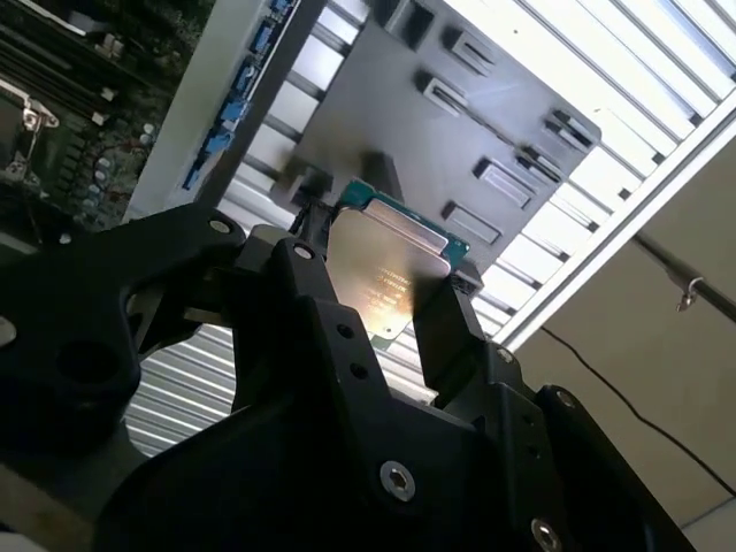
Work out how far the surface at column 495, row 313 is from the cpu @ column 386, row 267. Roughly 14.7 inches.
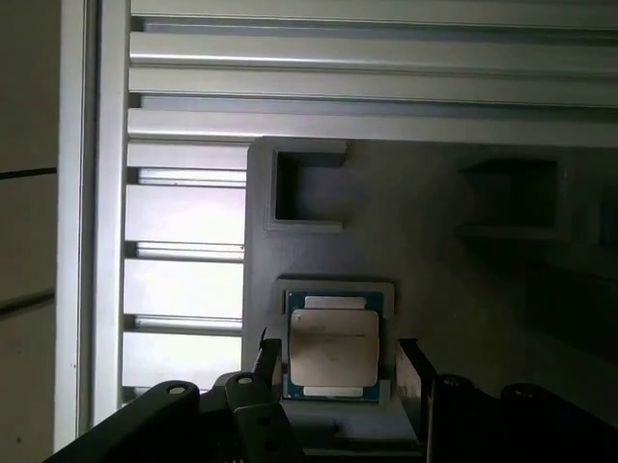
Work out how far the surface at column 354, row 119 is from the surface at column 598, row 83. Roughly 5.1 inches.
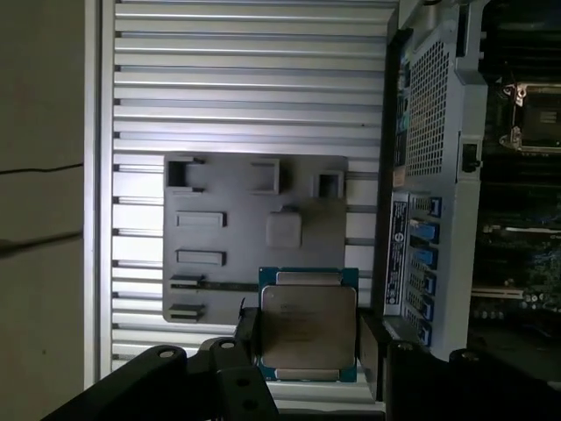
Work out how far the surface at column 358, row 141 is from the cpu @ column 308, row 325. Roughly 11.7 inches.
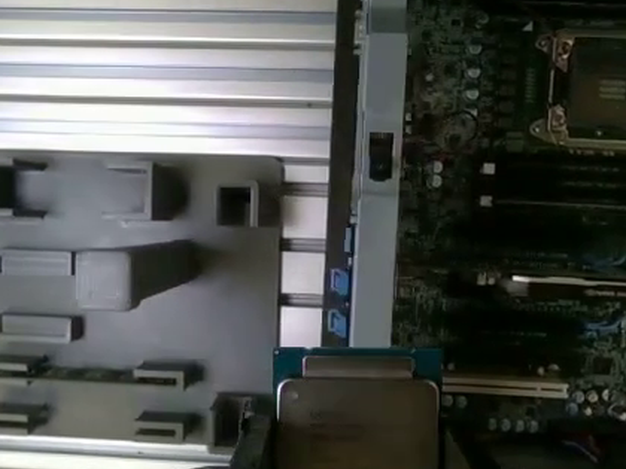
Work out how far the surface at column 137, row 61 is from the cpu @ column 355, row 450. Roughly 13.8 inches.
